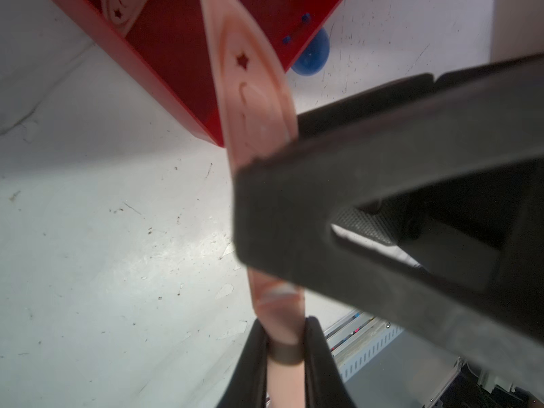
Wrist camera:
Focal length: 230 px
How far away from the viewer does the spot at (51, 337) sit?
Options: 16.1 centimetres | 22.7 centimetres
16.1 centimetres
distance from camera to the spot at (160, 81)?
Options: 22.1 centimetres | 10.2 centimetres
10.2 centimetres
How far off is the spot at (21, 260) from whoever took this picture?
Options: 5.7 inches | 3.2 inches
5.7 inches
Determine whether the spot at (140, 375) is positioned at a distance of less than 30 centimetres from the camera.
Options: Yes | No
Yes
